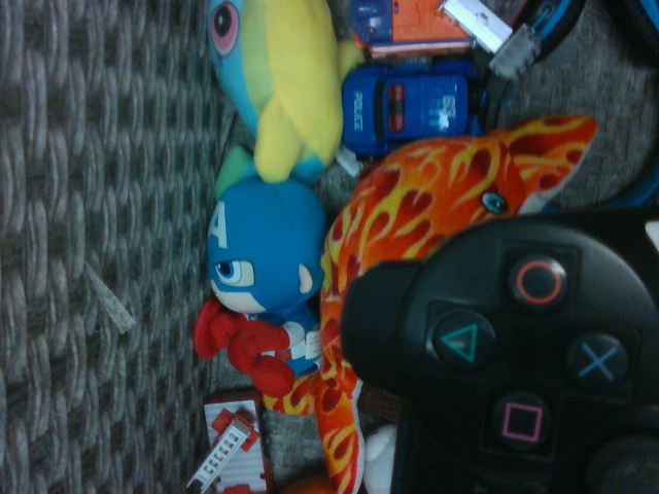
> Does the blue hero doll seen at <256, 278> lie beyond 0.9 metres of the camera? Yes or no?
No.
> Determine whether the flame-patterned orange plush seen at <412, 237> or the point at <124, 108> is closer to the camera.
The point at <124, 108> is closer to the camera.
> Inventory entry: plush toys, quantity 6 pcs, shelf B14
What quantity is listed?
6 pcs
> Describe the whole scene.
Several toys lie together beside a grey woven surface, including a yellow and blue plush, a blue-masked hero doll and a flame-patterned plush. A blue toy police car and other toy vehicles are among them. A black game controller with coloured button symbols fills the lower right.
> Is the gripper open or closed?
I can't tell, because no gripper fingers are clearly visible.
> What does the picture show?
It shows a pile of plush toys and toy vehicles next to a woven surface, with a black game controller in front.
